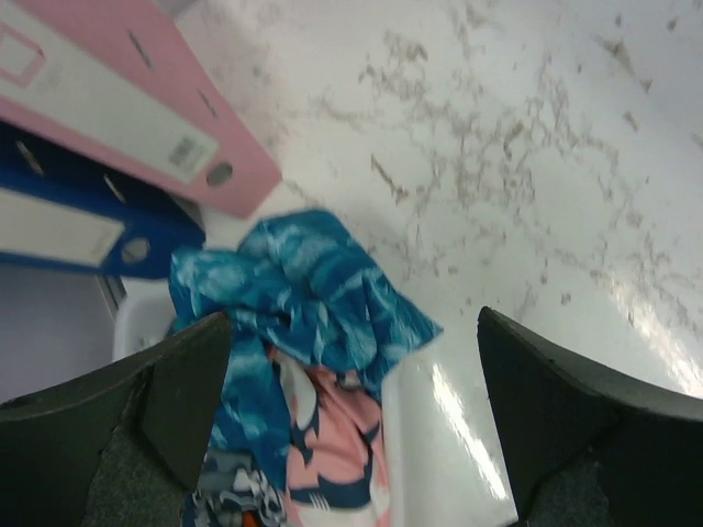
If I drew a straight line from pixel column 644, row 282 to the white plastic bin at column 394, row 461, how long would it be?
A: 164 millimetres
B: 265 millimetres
B

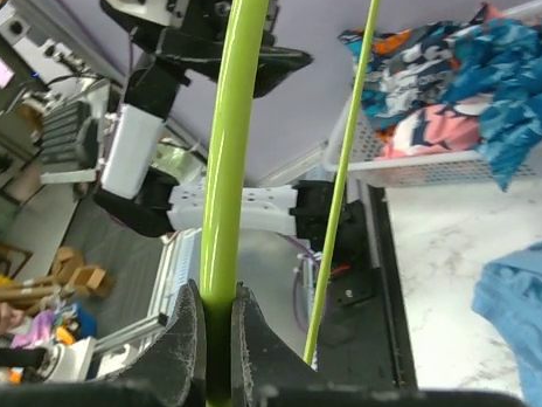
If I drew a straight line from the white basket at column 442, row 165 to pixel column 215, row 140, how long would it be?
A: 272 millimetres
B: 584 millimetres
B

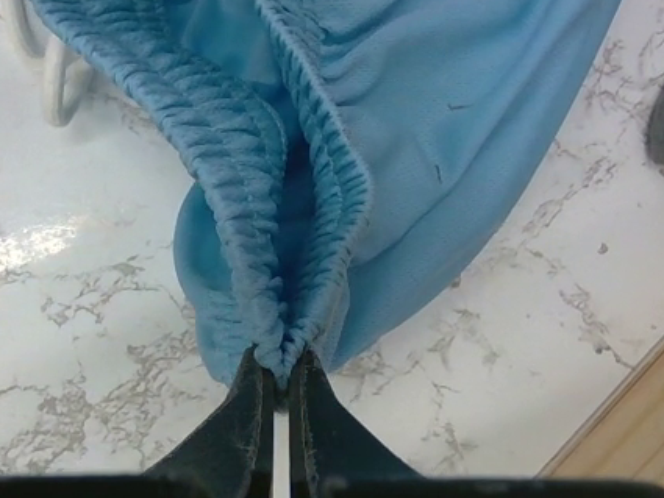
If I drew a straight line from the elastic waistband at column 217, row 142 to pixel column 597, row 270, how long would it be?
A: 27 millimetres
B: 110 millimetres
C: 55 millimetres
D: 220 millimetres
D

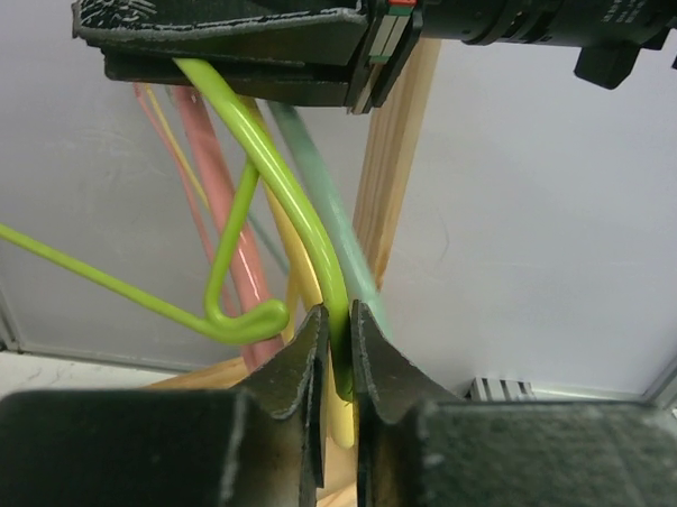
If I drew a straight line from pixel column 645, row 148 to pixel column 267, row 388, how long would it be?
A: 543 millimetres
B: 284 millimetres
A

